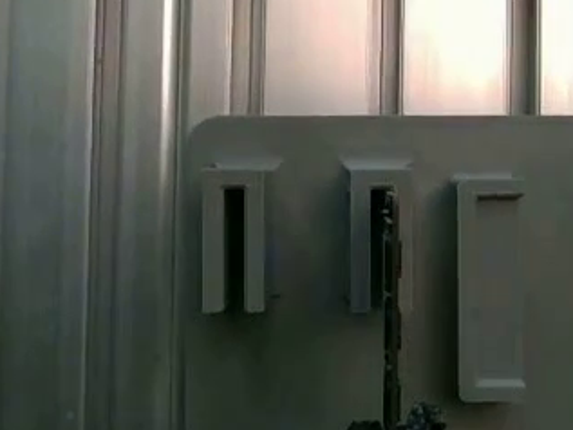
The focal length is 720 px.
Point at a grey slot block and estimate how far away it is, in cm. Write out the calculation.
Position in the image: (488, 201)
Opposite edges: (489, 175), (493, 401)
Size in the image = √((493 − 489)² + (401 − 175)²) = 226 px
True size ≈ 5.9 cm
Depth = focal length × true size ÷ size in the image = 720 × 5.9 ÷ 226 = 18.8 cm
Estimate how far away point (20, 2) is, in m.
0.203
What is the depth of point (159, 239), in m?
0.201
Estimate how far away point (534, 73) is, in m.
0.205
